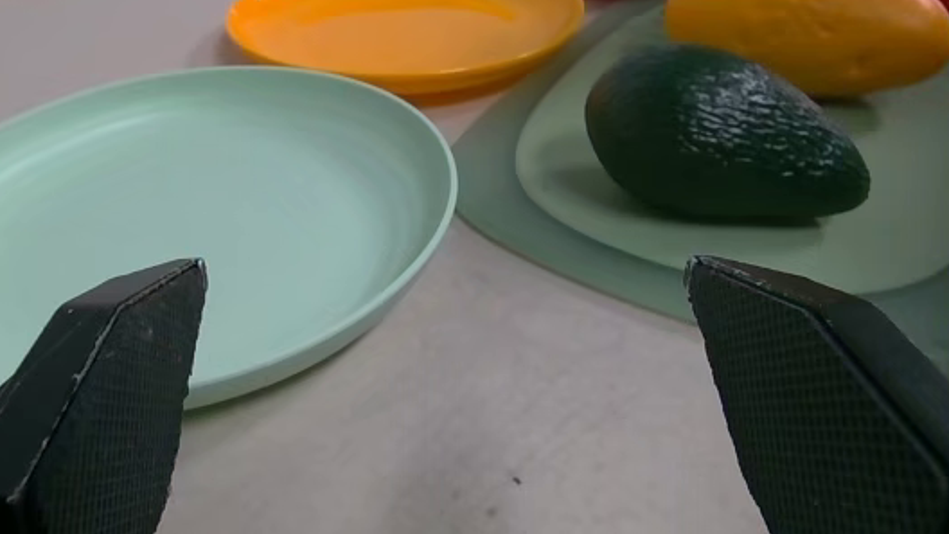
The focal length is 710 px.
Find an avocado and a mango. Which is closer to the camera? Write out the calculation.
Avocado: pixel (696, 128), depth ≈ 21.7 cm
Mango: pixel (840, 27), depth ≈ 27.0 cm
Compare the depths: 21.7 < 27.0
Closer to the camera: avocado
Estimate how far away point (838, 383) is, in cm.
6.8
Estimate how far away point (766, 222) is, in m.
0.228
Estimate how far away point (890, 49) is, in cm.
26.6
